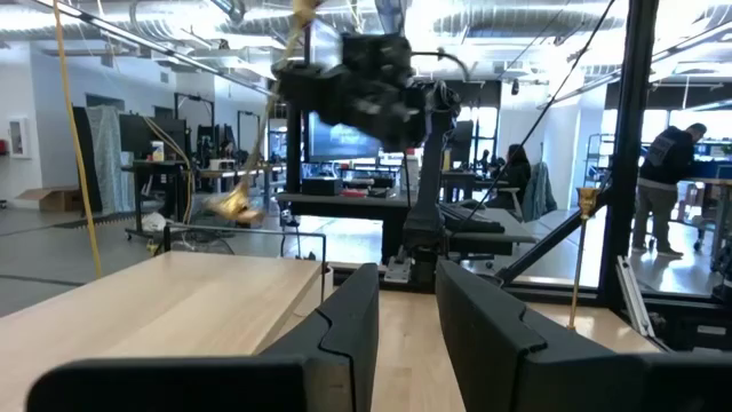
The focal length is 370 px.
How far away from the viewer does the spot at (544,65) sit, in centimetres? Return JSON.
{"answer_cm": 456.6}
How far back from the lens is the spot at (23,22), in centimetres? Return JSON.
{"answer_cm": 452.4}
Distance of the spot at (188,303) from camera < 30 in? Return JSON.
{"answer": true}
